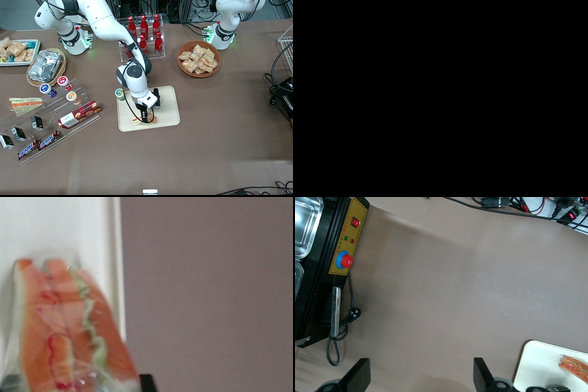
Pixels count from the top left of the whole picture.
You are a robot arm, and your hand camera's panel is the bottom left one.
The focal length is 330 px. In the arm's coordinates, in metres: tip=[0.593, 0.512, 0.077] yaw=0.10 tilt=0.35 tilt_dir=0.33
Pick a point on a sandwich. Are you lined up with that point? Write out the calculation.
Sandwich: at (69, 359)
Going straight down, the gripper lands at: (82, 386)
Gap right in the picture ≈ -0.009 m
Gap up in the picture ≈ 0.019 m
Picture right, in the arm's axes = (cos(yaw), sin(yaw)) = (cos(0.10), sin(0.10)) = (0.995, 0.100)
Picture up, in the arm's axes = (-sin(yaw), cos(yaw)) = (-0.100, 0.995)
Move = gap right × picture right + gap up × picture up = -0.009 × (0.995, 0.100) + 0.019 × (-0.100, 0.995) = (-0.011, 0.018) m
Goal = tip + move = (0.593, 0.512) + (-0.011, 0.018) = (0.582, 0.530) m
Distance to move = √((-0.011)² + 0.018²) = 0.021 m
Lined up (within 0.02 m)? 0.021 ≥ 0.02, so no
